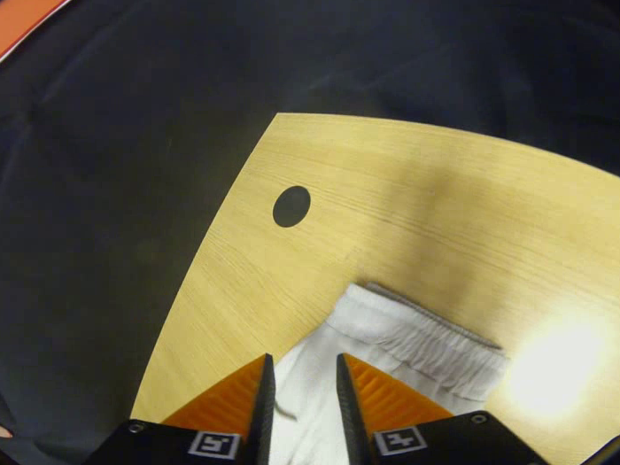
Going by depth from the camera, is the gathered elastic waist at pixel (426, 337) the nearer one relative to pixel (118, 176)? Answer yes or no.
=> Yes
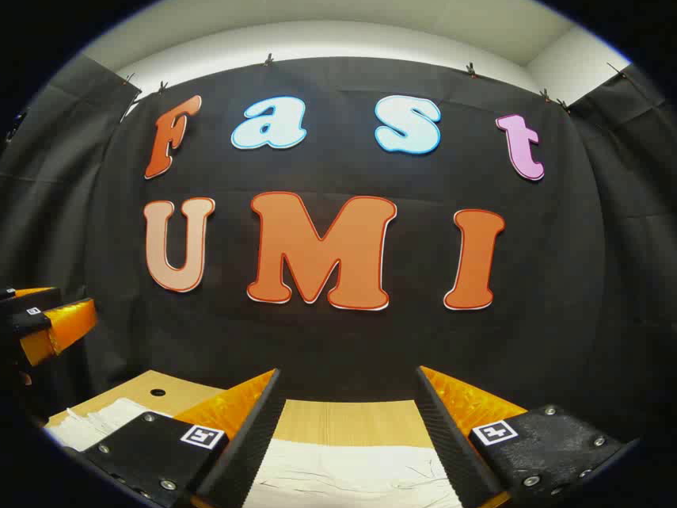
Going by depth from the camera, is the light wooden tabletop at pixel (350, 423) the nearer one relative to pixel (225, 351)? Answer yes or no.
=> Yes
